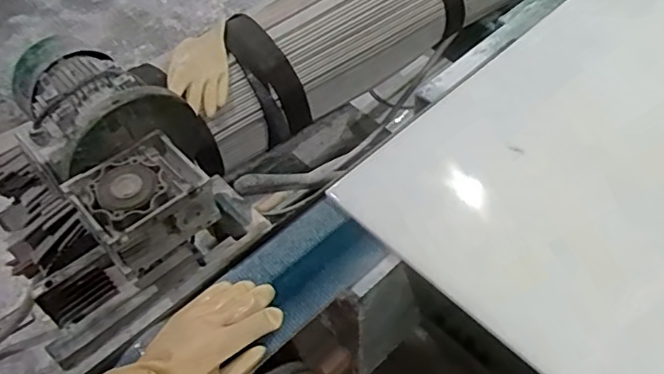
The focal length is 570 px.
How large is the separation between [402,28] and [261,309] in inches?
26.06

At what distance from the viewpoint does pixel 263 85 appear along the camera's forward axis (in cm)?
99.4

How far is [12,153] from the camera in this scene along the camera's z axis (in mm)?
974

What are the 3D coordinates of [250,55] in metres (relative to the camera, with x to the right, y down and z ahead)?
(-0.146, -0.235, 1.013)

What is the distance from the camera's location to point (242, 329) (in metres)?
0.625

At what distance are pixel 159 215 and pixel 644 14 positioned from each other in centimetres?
82.9

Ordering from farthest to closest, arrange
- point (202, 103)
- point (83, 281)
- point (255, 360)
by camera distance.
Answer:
point (202, 103) → point (83, 281) → point (255, 360)

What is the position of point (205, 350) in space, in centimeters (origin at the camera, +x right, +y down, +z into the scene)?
(-13.3, 17.3, 59.6)

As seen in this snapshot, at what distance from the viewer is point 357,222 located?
0.734 metres

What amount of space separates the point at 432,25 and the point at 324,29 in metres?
0.216

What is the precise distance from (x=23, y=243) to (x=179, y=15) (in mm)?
1422

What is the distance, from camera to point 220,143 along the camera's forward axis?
0.990 m

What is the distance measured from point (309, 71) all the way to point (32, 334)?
1.007 meters

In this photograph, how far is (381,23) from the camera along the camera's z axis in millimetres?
1082

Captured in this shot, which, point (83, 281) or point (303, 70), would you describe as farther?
point (303, 70)

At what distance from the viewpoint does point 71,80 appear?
2.620 ft

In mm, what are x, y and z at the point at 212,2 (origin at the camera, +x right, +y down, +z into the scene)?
(-463, -713, 2191)

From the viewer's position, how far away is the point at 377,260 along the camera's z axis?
0.708 metres

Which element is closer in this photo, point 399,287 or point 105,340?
point 105,340

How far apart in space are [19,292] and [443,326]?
109.5 cm

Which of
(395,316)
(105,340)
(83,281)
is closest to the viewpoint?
(105,340)

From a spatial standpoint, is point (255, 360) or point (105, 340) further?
point (105, 340)

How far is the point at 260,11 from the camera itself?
1.079m
